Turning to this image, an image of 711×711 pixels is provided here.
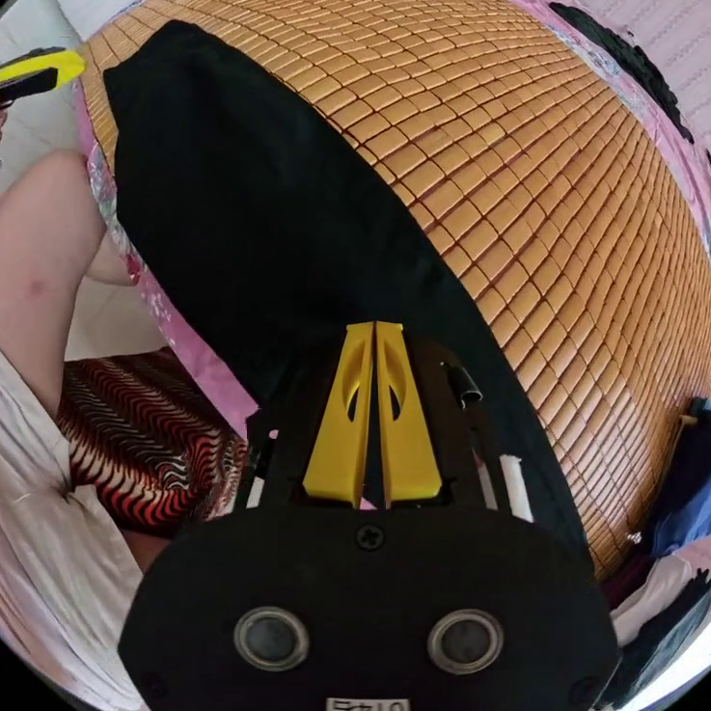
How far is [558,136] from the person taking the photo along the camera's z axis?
8.39 inches

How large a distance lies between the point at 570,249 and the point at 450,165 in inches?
6.65

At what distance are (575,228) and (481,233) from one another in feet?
0.475

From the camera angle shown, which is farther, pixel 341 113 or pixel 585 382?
pixel 585 382

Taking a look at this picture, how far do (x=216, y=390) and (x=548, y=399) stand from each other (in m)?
0.314

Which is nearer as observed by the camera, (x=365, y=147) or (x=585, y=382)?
(x=365, y=147)

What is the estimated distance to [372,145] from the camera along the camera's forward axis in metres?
0.201

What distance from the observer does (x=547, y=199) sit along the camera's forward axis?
22.1cm

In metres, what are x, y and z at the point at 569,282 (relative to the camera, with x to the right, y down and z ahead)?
(0.236, -0.075, 0.231)

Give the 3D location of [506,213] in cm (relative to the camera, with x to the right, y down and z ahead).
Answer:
(15.2, -14.0, 21.9)

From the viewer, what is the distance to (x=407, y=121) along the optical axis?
0.203 meters

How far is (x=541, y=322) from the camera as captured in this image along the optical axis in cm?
23.1

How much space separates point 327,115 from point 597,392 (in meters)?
0.436

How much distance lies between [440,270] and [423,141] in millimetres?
141

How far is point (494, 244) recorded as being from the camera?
220 mm

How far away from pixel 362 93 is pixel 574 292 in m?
0.320

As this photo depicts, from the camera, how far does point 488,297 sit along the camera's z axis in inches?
8.75

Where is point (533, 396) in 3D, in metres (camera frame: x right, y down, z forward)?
(0.176, 0.046, 0.234)

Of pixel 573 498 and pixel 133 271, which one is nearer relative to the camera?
pixel 133 271

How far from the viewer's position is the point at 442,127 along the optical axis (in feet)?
0.675

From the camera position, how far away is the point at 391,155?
0.668 ft
